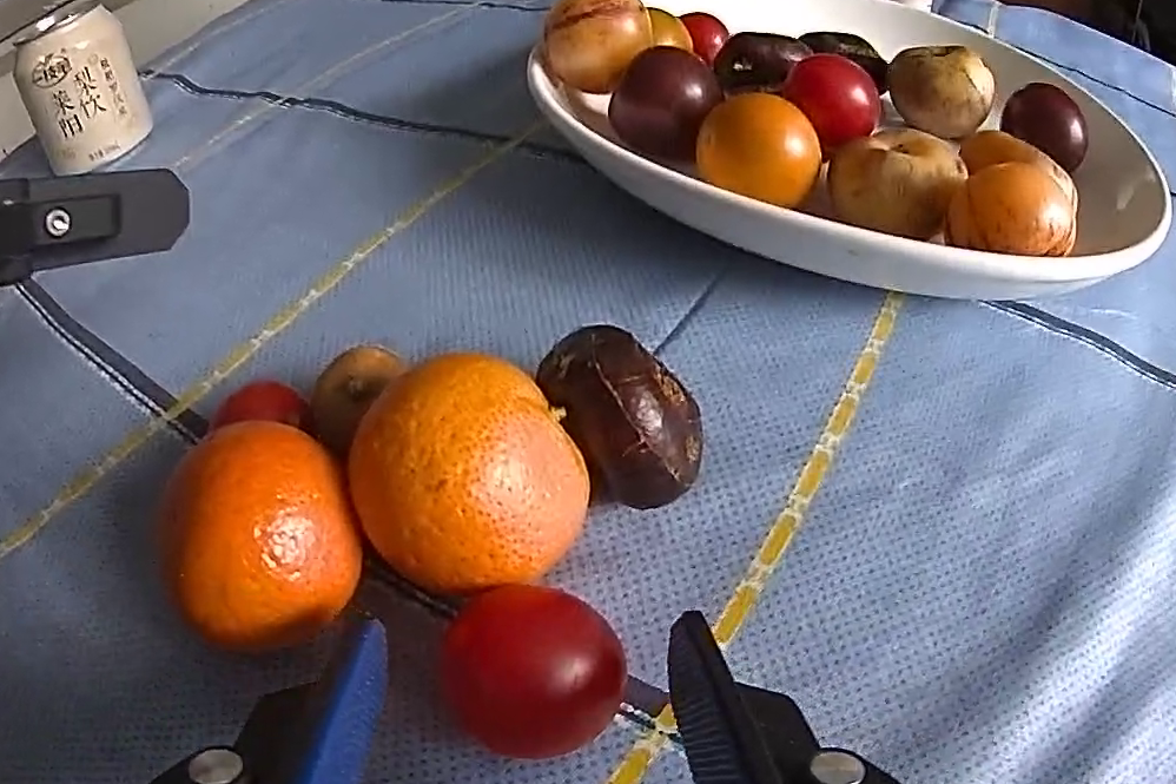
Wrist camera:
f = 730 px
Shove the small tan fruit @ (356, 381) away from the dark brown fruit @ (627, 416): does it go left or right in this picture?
Left.
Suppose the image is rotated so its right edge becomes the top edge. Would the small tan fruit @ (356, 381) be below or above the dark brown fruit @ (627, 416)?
Below.
